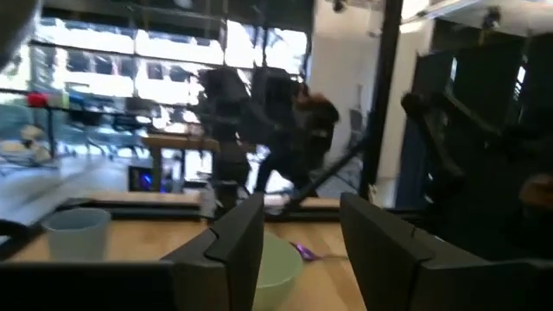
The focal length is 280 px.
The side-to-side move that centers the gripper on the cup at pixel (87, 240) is 0.28 m left.
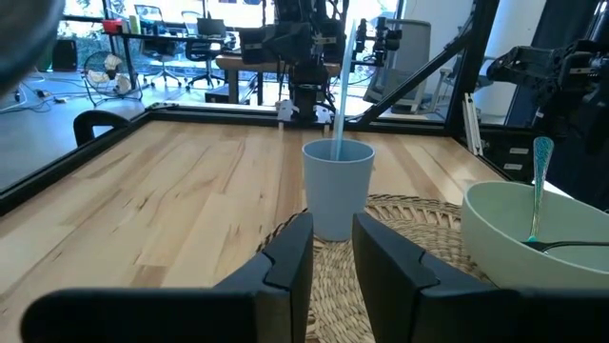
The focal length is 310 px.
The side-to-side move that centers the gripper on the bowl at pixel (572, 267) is 0.19 m right.
